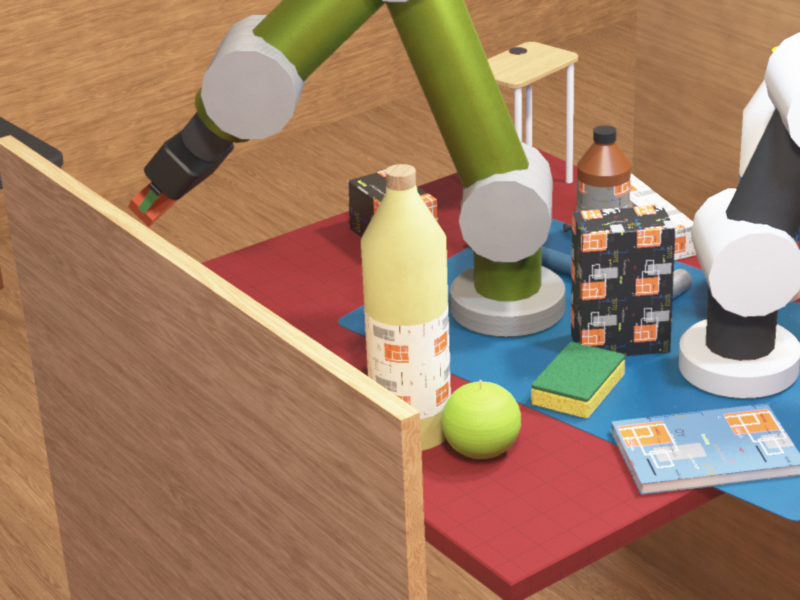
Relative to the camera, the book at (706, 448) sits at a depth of 5.9 feet.
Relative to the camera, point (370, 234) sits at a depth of 5.7 feet.
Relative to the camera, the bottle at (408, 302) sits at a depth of 5.7 feet.
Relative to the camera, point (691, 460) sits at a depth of 5.8 feet.
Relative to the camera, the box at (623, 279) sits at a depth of 6.4 feet.
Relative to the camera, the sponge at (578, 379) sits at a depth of 6.2 feet.
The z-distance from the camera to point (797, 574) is 8.9 feet.
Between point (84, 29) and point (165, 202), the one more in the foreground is point (165, 202).
